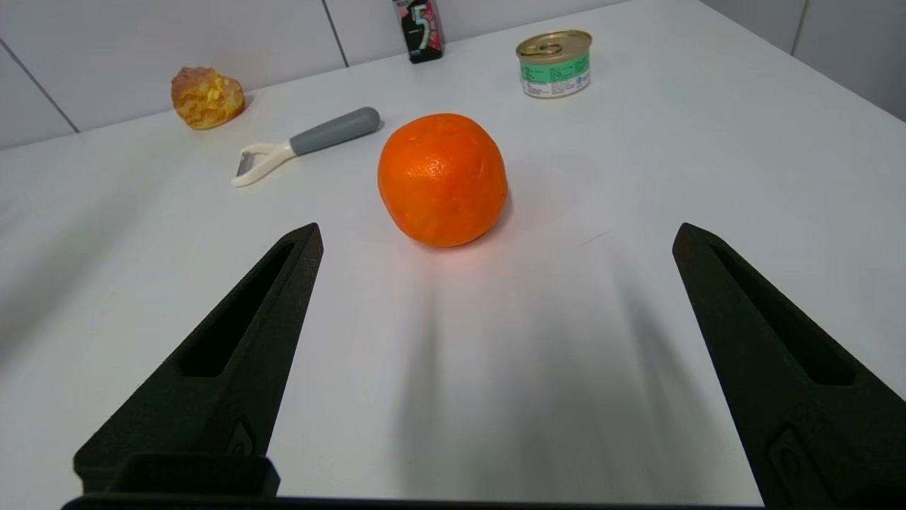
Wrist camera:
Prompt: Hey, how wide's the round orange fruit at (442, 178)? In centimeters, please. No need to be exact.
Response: 7

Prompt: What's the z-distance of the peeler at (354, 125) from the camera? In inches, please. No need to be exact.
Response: 16

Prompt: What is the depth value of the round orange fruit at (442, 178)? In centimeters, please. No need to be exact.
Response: 23

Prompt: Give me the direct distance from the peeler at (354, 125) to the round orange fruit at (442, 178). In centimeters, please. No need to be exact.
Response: 20

